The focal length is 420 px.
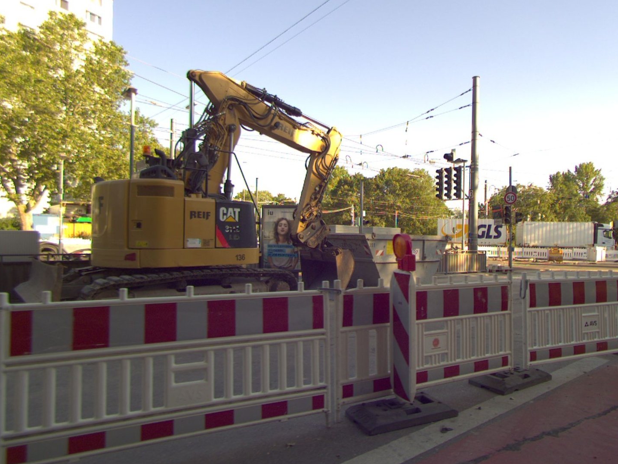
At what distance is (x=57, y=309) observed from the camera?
7853mm

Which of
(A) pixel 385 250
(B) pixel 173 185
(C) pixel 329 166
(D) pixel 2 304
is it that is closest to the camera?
(B) pixel 173 185

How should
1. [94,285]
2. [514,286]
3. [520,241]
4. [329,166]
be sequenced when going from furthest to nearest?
1. [520,241]
2. [514,286]
3. [329,166]
4. [94,285]

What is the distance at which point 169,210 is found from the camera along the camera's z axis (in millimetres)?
6976

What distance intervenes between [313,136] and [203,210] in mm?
3672

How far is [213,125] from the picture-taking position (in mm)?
8223

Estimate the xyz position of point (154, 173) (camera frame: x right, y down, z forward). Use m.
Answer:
(-2.41, -0.88, 6.88)

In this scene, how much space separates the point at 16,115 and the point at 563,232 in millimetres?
50235

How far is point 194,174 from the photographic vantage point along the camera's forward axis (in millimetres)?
7970

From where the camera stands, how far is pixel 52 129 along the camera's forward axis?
29.7m

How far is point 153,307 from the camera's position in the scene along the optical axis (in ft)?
22.7

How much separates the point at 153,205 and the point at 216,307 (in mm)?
2038

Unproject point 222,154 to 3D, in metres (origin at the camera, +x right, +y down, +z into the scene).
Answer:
(-1.69, -1.46, 8.53)

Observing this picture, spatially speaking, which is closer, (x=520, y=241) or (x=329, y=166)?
(x=329, y=166)

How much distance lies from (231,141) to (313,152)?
7.15 ft

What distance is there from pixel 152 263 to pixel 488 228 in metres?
44.5

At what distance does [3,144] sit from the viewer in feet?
119

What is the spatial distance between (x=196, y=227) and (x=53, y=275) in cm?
211

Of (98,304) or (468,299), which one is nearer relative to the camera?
(468,299)

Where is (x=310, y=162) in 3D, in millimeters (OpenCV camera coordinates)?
(48, -1559, 9948)

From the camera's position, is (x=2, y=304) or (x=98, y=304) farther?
(x=2, y=304)

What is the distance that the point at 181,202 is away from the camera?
7.12 m

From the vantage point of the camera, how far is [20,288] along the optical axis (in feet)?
22.5
